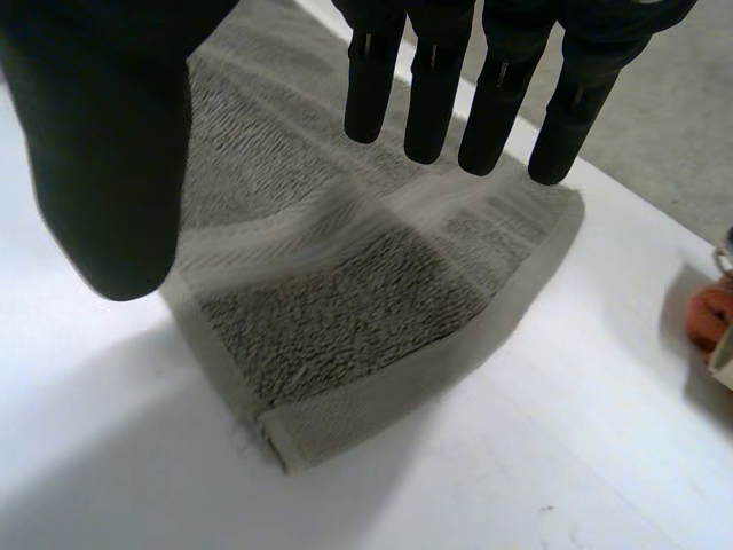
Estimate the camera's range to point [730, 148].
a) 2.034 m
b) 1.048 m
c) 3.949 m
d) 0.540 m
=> d
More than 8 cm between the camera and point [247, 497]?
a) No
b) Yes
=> b
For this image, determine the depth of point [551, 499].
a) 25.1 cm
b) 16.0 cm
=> b
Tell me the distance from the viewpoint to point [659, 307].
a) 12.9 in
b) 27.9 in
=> a
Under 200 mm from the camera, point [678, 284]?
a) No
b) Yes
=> a
